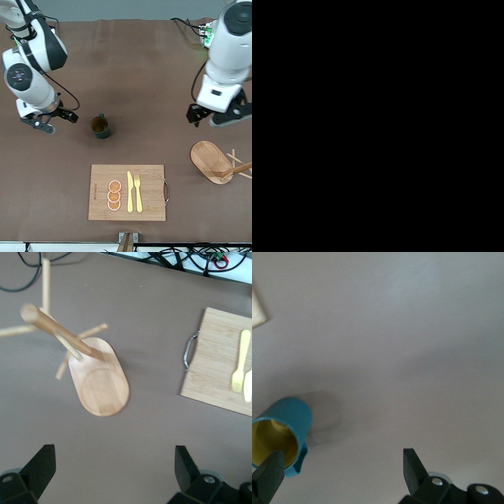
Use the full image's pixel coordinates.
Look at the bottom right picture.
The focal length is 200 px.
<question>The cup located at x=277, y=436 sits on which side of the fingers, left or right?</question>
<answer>left</answer>
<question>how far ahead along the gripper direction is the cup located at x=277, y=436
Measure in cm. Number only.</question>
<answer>17.4</answer>
